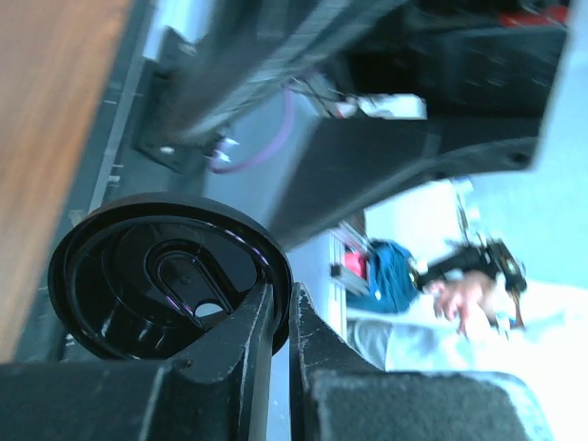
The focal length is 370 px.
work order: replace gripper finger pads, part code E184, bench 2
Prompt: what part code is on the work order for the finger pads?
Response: E184

Prompt: What is the distance between the camera and the black lid at (153,276)? No need to be exact.
Response: roughly 154mm

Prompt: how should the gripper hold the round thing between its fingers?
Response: keep a gentle but steady grip on its raised middle part so it doesn't slip or tilt.

Prompt: Tell me: point (242,230) or point (578,261), which is nearer the camera?
Response: point (242,230)

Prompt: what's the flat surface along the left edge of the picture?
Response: a brown wooden surface

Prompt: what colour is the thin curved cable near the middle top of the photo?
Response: the cable is purple.

Prompt: I want to know how far point (72,8) is from the camera. No need to be exact.
Response: roughly 384mm

